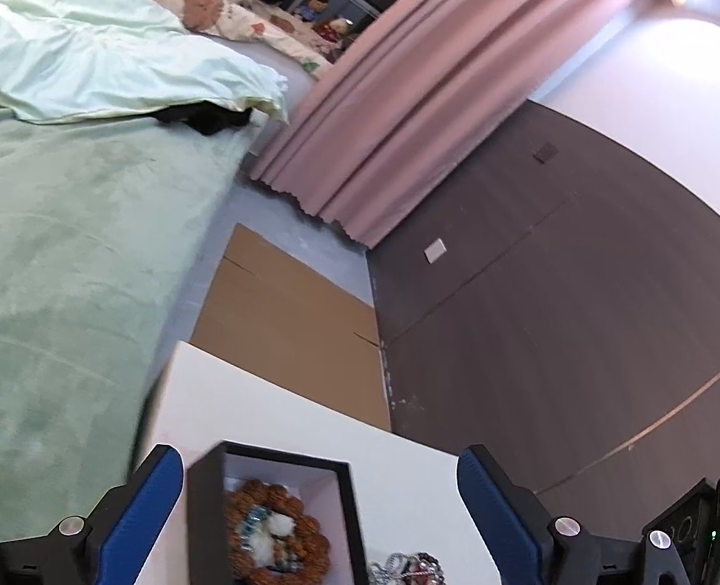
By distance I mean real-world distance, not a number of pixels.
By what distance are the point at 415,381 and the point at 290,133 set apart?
1087 mm

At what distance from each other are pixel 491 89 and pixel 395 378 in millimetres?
1289

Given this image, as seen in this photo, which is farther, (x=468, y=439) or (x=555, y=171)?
(x=555, y=171)

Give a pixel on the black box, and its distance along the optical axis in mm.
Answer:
(278, 535), 212 mm

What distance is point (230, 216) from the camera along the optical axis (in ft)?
4.32

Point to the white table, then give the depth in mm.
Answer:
[290, 401], 330 mm

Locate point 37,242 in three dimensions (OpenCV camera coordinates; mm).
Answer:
(-270, -56, 228)

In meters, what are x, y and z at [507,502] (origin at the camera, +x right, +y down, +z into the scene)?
(0.038, 0.049, 0.075)

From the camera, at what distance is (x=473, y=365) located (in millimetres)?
1046

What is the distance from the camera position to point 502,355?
3.227ft

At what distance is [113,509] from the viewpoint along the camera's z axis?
0.06 metres

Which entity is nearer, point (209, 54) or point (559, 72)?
point (209, 54)

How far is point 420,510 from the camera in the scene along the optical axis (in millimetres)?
353

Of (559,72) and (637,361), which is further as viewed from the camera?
(559,72)

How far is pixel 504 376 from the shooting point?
37.08 inches

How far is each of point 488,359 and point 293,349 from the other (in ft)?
1.88

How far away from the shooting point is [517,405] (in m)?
0.86

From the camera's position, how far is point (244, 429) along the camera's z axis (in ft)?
0.89

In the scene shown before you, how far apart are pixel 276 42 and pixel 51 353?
156.2 cm
